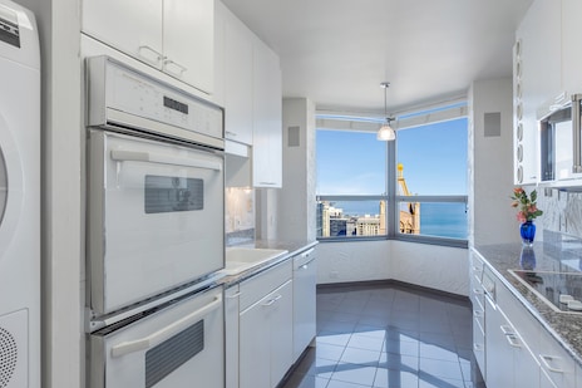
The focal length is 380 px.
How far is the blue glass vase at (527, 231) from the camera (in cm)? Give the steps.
Edges: (527, 220), (527, 245)
Actual size ≈ 19.5 cm
Apparent size = 245 - 220 = 25 px
Distance from the camera = focal length · actual size / apparent size = 380 · 19.5 / 25 = 296.4 cm
